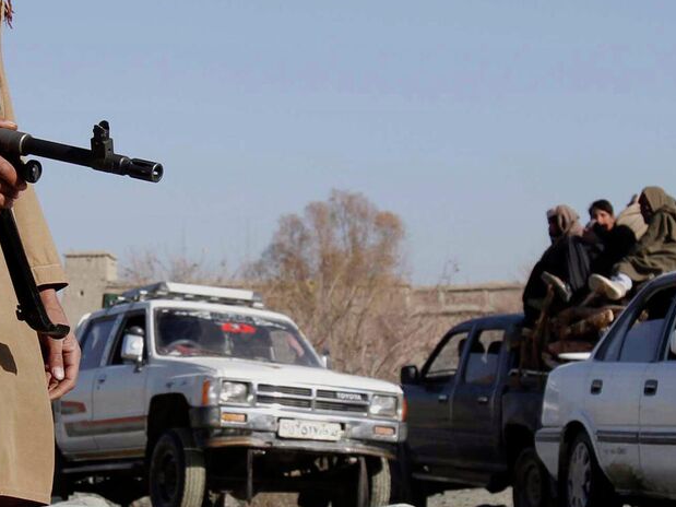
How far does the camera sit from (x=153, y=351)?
15571 mm

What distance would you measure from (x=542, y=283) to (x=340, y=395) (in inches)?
76.6

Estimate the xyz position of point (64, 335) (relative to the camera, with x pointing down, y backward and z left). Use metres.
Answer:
(0.16, -3.57, 0.52)

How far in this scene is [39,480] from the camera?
3.34 m

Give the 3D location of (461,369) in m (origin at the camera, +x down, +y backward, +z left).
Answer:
(0.96, -15.66, -1.01)

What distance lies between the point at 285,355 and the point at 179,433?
1.84m

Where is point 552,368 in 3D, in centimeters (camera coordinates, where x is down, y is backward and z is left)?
(80, -1321, -148)

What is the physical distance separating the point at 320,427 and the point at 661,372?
15.9 feet

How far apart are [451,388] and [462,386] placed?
0.78 ft

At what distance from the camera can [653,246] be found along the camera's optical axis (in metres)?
13.2

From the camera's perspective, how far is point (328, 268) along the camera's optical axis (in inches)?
1640

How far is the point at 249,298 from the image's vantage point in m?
17.2

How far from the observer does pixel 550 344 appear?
14.0m

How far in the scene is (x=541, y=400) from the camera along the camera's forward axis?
13416mm

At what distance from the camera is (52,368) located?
363 centimetres

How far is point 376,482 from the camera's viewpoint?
605 inches

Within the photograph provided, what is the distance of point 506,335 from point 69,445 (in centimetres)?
410
